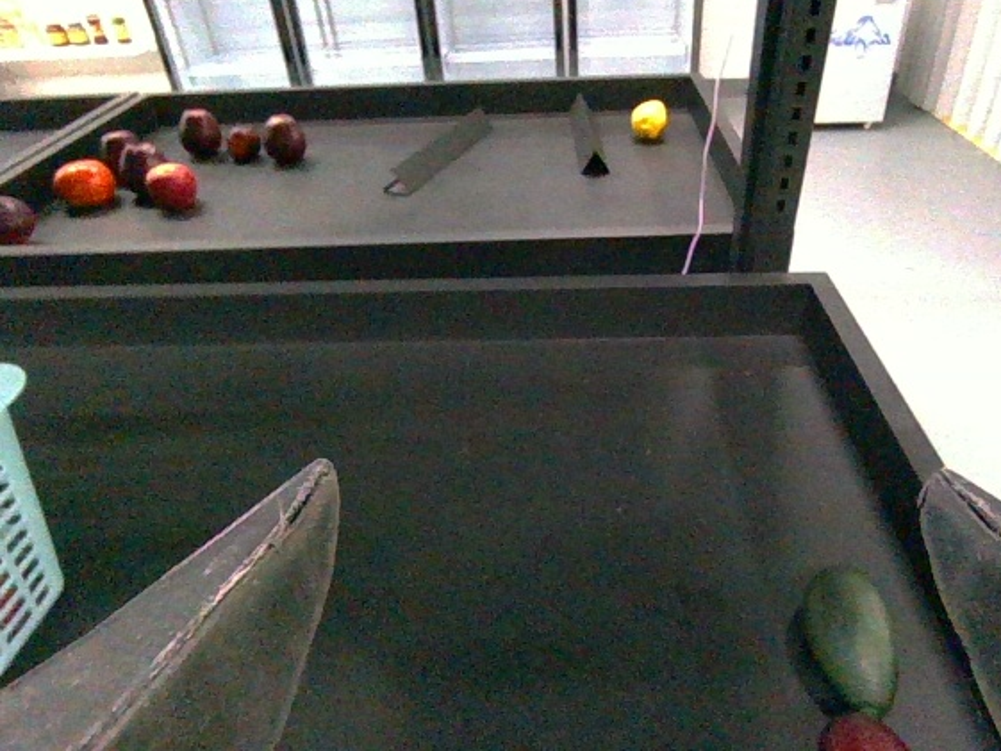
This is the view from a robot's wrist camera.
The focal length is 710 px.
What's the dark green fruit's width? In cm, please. 5.5
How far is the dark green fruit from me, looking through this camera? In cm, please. 45.7
